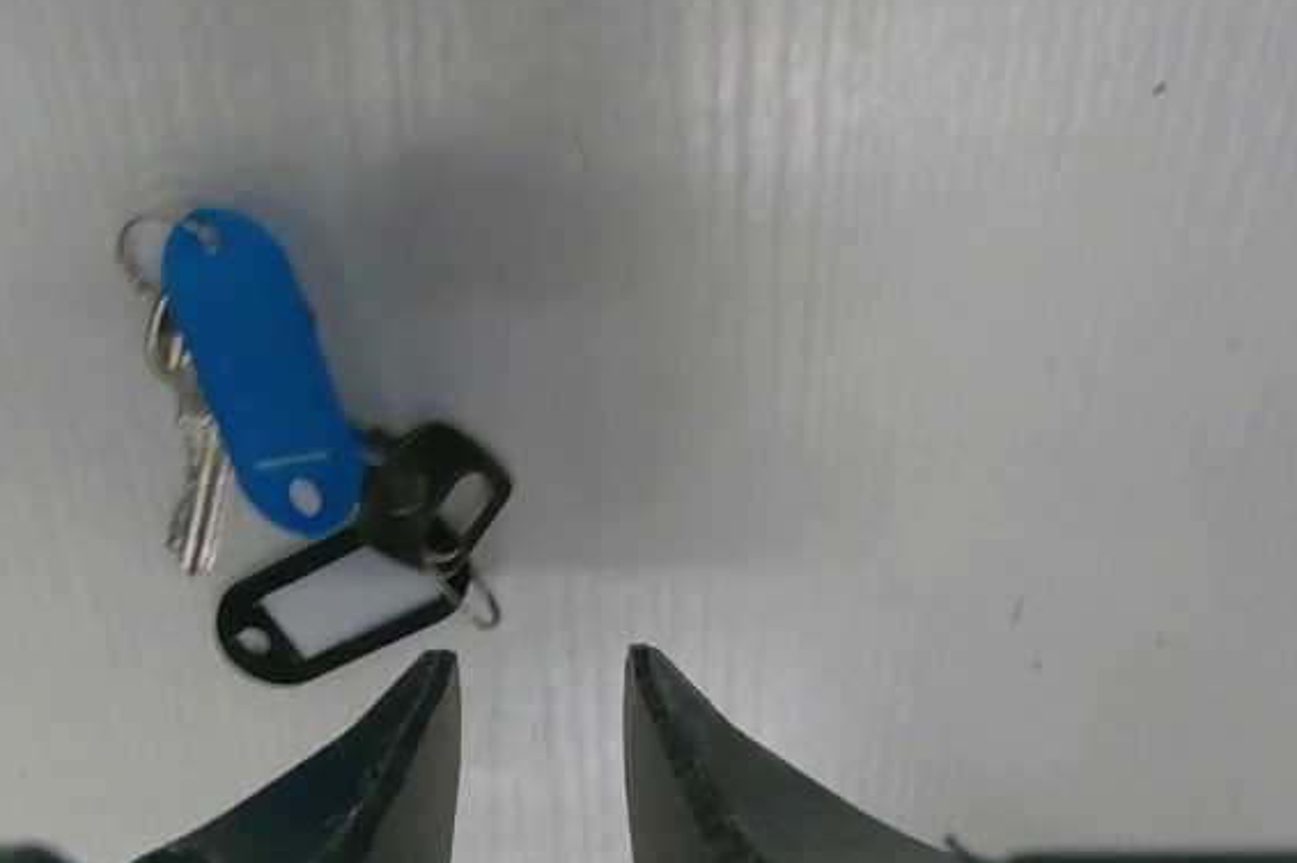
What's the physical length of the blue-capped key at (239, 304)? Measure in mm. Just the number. 48
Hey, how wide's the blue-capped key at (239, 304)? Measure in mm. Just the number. 19
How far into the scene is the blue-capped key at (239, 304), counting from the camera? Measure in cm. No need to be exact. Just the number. 14
